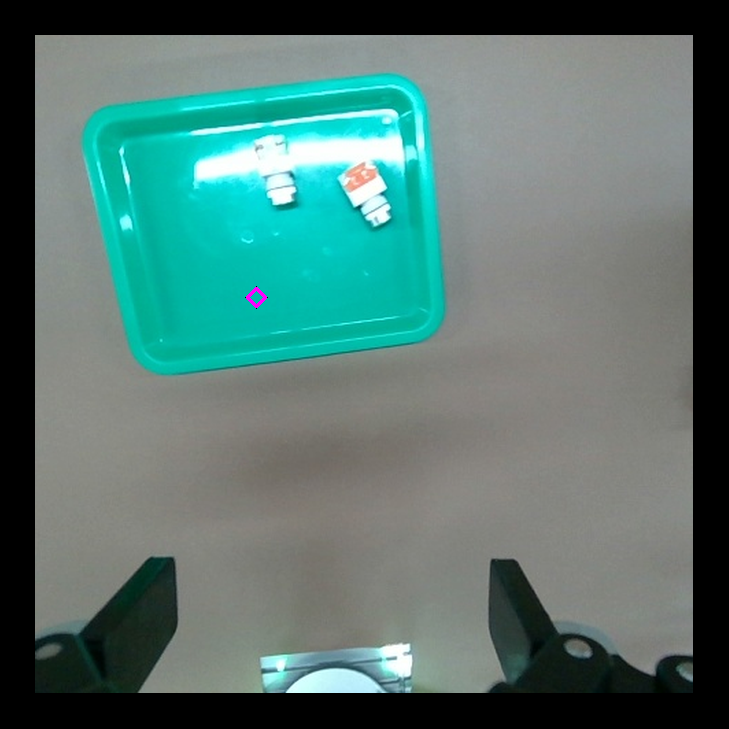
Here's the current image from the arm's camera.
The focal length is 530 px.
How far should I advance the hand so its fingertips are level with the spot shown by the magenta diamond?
~0.421 m
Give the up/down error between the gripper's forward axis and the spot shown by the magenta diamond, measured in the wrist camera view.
up 0.104 m
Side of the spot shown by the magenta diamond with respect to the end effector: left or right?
left
